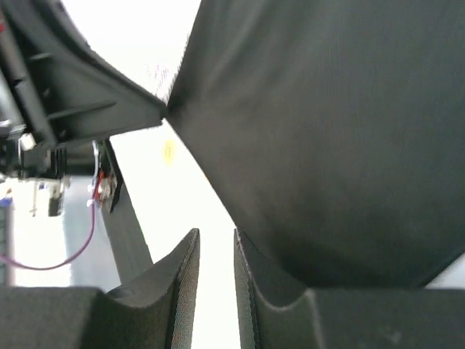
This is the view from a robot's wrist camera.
### I'm aiming for the black cloth at (322, 113): left or right from here?
right

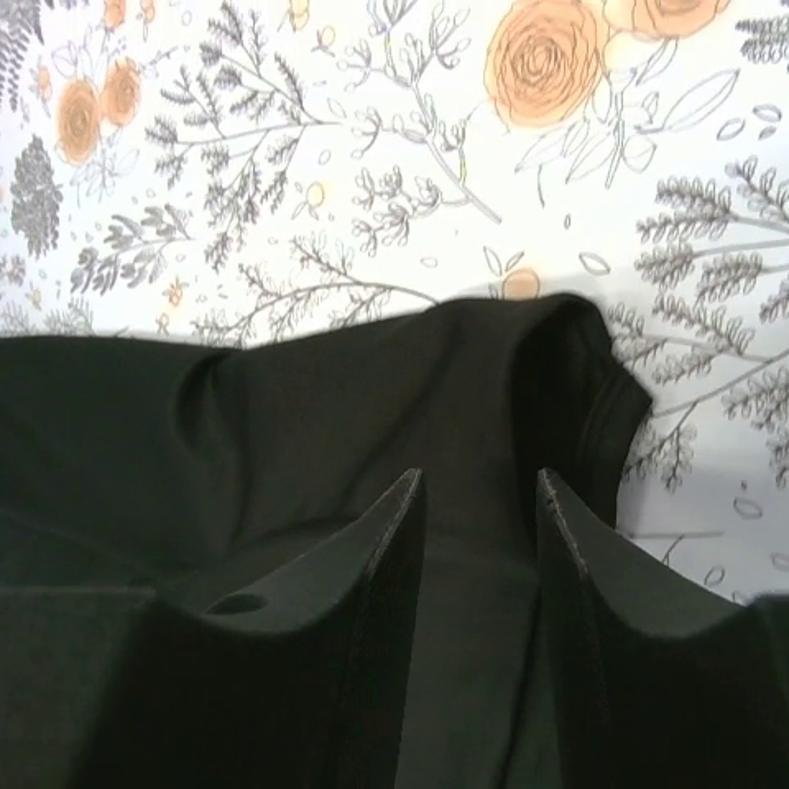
### I'm aiming for the black cloth at (125, 461): left or right from here?
left

